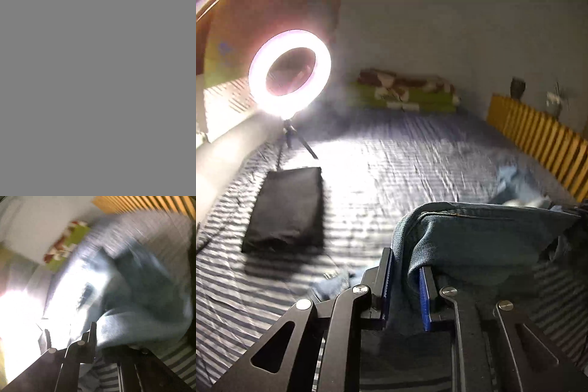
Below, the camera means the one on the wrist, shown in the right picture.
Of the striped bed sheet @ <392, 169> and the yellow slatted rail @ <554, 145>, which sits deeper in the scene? The yellow slatted rail
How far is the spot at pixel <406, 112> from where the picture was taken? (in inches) 49.9 inches
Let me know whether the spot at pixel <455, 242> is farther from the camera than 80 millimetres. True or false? True
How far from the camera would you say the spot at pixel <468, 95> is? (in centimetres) 153.8 centimetres
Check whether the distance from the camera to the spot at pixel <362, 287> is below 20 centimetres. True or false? True
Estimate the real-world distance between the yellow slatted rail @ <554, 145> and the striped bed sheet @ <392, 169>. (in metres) 0.914 metres
